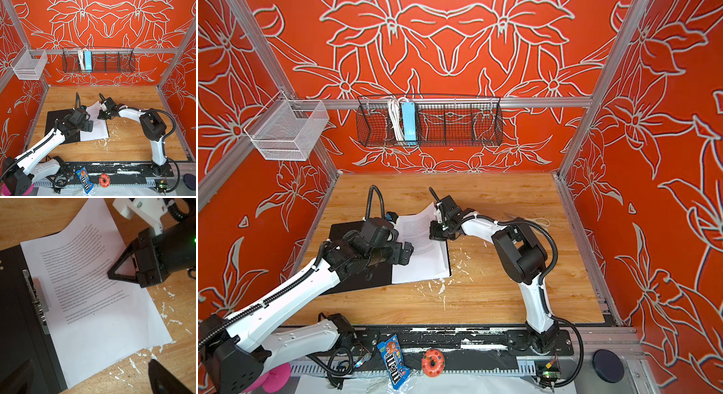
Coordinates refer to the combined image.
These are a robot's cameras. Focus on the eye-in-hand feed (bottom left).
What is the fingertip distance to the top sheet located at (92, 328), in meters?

0.160m

